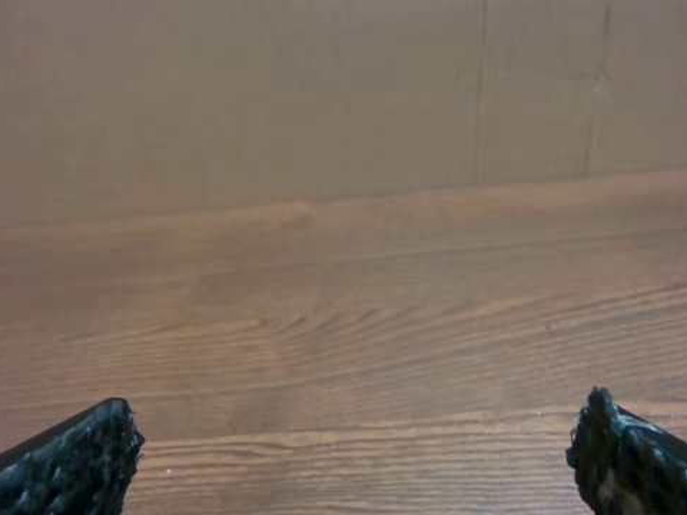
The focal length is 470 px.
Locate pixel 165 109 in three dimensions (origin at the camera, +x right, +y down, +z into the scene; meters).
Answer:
(-0.207, -0.173, 0.552)

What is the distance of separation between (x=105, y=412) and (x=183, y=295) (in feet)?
1.250

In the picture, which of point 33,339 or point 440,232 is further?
point 440,232

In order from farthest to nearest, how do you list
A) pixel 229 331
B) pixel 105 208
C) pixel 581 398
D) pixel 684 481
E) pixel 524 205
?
pixel 105 208 > pixel 524 205 > pixel 229 331 > pixel 581 398 > pixel 684 481

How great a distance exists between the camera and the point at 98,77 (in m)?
0.533

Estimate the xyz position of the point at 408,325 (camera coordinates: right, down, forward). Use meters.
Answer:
(0.053, 0.055, 0.376)

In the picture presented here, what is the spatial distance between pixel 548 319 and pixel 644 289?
9.6 cm

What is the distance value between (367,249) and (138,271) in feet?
0.802

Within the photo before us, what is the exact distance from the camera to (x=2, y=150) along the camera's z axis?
1.889 feet

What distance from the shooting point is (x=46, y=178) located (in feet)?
1.944

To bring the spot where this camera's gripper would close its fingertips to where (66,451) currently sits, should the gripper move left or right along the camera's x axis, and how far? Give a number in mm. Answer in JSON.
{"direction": "left", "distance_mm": 48}

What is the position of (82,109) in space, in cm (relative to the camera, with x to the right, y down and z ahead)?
(-30.3, -17.2, 55.0)

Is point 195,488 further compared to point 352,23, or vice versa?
point 352,23

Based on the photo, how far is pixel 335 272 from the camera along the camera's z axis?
0.455 m

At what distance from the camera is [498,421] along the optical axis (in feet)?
0.938

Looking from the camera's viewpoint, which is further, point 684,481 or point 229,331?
point 229,331

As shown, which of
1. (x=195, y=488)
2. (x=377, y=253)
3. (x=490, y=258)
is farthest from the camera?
(x=377, y=253)

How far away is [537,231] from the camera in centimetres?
48.0

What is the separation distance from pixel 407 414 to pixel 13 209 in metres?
0.586

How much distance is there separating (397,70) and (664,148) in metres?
0.359

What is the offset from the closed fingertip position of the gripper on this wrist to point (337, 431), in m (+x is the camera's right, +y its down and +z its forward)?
(-0.007, 0.077, 0.201)

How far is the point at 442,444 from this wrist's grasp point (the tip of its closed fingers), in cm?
20.7

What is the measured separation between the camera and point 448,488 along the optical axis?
25.3 centimetres

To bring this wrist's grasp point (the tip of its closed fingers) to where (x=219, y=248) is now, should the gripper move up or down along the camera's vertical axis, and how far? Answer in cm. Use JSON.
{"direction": "up", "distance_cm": 4.4}

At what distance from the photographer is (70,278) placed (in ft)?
1.662

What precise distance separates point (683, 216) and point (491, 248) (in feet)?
0.703

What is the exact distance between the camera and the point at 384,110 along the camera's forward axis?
0.553 metres
